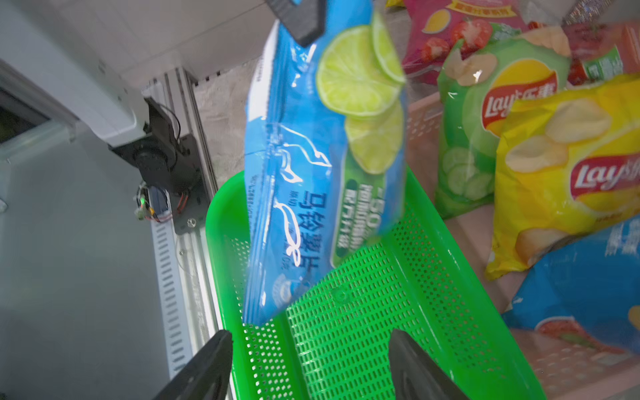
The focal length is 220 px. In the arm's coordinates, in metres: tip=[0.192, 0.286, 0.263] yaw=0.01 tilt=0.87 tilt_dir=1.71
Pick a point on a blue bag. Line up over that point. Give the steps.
Blue bag: at (325, 168)
Where the gripper would land: (337, 321)
Gap right in the image ≈ 0.009 m (measured parallel to the ground, though from here the point appears left of the landing spot)
Gap up in the image ≈ 0.072 m
Image right, in the arm's axes = (cos(yaw), sin(yaw)) = (cos(0.01), sin(0.01)) = (1.000, 0.010)
Image up, in the arm's axes = (-sin(yaw), cos(yaw)) = (-0.010, 1.000)
Move = gap right * image right + gap up * image up = 0.009 * (1.000, 0.010) + 0.072 * (-0.010, 1.000) = (0.008, 0.072) m
New position = tip + move = (0.192, 0.286) + (0.008, 0.072) = (0.200, 0.358) m
Distance to move = sqrt(0.008^2 + 0.072^2) = 0.072 m
Lined up before the move (within 0.02 m)? 0.072 >= 0.02, so no
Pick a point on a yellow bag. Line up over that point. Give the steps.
Yellow bag: at (567, 159)
Where the gripper would land: (337, 321)
Gap right in the image ≈ 0.229 m
Gap up in the image ≈ 0.136 m
Image right, in the arm's axes = (cos(yaw), sin(yaw)) = (cos(0.01), sin(0.01)) = (1.000, 0.010)
Image up, in the arm's axes = (-sin(yaw), cos(yaw)) = (-0.010, 1.000)
Move = gap right * image right + gap up * image up = 0.229 * (1.000, 0.010) + 0.136 * (-0.010, 1.000) = (0.228, 0.138) m
New position = tip + move = (0.192, 0.286) + (0.228, 0.138) = (0.420, 0.424) m
Distance to move = sqrt(0.228^2 + 0.138^2) = 0.267 m
Lined up before the move (within 0.02 m)? 0.267 >= 0.02, so no
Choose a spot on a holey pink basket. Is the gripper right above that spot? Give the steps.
Holey pink basket: at (574, 370)
Where the gripper would land: (337, 321)
Gap right in the image ≈ 0.277 m
Gap up in the image ≈ -0.047 m
Image right, in the arm's axes = (cos(yaw), sin(yaw)) = (cos(0.01), sin(0.01)) = (1.000, 0.010)
Image up, in the arm's axes = (-sin(yaw), cos(yaw)) = (-0.010, 1.000)
Move = gap right * image right + gap up * image up = 0.277 * (1.000, 0.010) + (-0.047) * (-0.010, 1.000) = (0.277, -0.044) m
New position = tip + move = (0.192, 0.286) + (0.277, -0.044) = (0.469, 0.242) m
Distance to move = sqrt(0.277^2 + (-0.044)^2) = 0.280 m
Lined up (within 0.02 m)? 0.280 >= 0.02, so no
